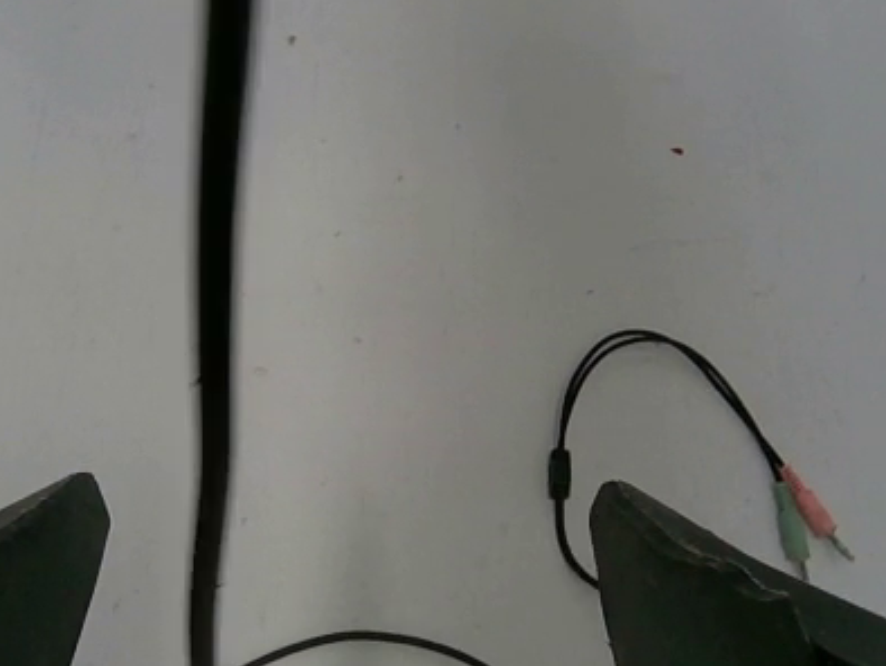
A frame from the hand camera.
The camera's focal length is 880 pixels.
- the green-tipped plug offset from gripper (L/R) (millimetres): right 178
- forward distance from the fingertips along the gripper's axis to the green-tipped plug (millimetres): 117
